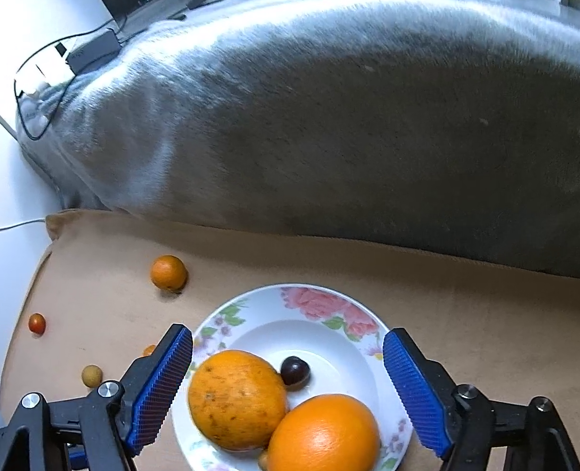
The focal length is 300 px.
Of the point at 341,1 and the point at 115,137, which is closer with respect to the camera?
the point at 341,1

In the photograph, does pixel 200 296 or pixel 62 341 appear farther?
pixel 62 341

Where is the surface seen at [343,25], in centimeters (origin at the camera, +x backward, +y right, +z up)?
(-9.8, 2.2, 8.8)

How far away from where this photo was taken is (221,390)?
158 mm

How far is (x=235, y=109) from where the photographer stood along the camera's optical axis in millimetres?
143

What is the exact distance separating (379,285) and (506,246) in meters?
0.103

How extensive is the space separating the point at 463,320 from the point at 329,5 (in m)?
0.215

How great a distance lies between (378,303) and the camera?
212 mm

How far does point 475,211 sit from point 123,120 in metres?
0.254

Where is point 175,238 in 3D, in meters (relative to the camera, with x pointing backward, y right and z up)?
(-0.316, -0.129, -0.002)

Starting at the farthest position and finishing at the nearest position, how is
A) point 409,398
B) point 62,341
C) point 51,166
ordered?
point 51,166
point 62,341
point 409,398

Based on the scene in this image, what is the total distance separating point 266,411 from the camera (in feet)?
0.496

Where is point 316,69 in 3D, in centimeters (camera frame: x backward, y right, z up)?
(-11.5, 1.2, 7.3)

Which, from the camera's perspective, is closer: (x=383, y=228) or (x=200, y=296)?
(x=383, y=228)

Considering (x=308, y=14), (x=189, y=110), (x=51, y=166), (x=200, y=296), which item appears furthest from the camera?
(x=51, y=166)

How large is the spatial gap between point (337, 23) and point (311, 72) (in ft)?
0.087

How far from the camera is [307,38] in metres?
0.106

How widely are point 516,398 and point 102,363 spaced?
401 mm

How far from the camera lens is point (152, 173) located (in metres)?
0.220

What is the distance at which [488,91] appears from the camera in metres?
0.091

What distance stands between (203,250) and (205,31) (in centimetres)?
21.5

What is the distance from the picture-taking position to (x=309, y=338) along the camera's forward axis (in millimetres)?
209

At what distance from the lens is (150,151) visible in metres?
0.203
